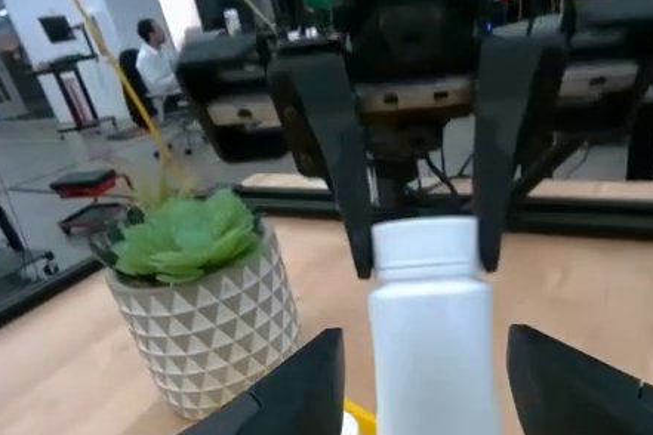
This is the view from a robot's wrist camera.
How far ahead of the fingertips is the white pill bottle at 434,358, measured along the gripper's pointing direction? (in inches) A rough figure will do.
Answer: I'd say 1 in.
